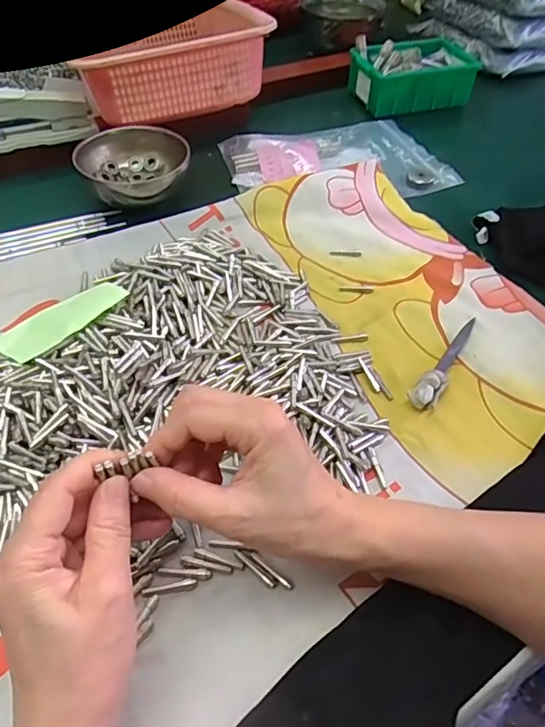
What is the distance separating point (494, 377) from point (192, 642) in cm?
26.6

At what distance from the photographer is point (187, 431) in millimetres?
249

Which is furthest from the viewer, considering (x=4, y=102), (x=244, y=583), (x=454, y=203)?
(x=454, y=203)

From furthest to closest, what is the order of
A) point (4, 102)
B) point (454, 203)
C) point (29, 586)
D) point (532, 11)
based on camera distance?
point (532, 11) → point (454, 203) → point (4, 102) → point (29, 586)

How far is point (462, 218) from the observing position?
55.2cm

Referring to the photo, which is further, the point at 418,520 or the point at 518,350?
the point at 518,350

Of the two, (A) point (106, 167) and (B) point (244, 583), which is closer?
(B) point (244, 583)

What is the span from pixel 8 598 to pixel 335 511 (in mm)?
143

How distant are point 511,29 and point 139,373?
0.68 m

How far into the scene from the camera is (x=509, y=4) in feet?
2.26

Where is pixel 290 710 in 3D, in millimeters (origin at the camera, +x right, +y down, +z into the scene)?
(9, 165, 251)

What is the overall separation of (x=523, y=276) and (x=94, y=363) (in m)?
0.36

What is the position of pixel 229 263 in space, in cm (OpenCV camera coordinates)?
(-3.7, -8.7, 45.9)

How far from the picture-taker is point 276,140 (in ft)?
1.94

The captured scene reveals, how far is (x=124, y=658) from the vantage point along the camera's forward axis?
211mm

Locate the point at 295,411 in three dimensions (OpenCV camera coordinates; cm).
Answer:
(1.5, 3.3, 35.6)

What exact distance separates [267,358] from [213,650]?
192 millimetres

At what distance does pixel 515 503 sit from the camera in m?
0.33

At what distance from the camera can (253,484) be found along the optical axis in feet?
0.80

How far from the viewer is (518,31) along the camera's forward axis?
68.9cm

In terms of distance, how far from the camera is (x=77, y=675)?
0.20m

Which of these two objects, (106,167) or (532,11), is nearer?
(106,167)

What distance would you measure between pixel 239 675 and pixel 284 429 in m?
0.13
